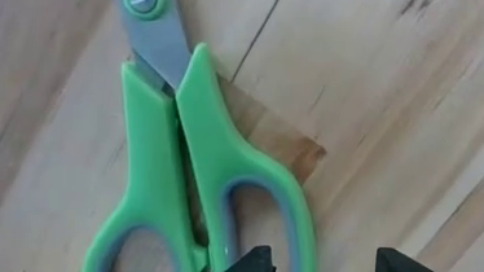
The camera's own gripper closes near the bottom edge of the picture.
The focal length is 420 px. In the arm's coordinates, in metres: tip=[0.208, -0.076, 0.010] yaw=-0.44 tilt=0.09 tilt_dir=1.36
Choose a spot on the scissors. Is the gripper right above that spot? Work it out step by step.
Scissors: pixel (150, 153)
Where the gripper would land: (324, 221)
Error right in the picture: about -0.055 m
Error up in the picture: about 0.026 m
Picture right, in the arm's axes = (cos(yaw), sin(yaw)) = (cos(-0.44), sin(-0.44)) = (0.905, -0.426)
Picture up, in the arm's axes = (-sin(yaw), cos(yaw)) = (0.426, 0.905)
Move = error right * picture right + error up * picture up = -0.055 * (0.905, -0.426) + 0.026 * (0.426, 0.905) = (-0.039, 0.047) m
Goal = tip + move = (0.208, -0.076) + (-0.039, 0.047) = (0.169, -0.029) m
Length of the move = sqrt((-0.039)^2 + 0.047^2) = 0.061 m
Lined up (within 0.02 m)? 0.061 >= 0.02, so no
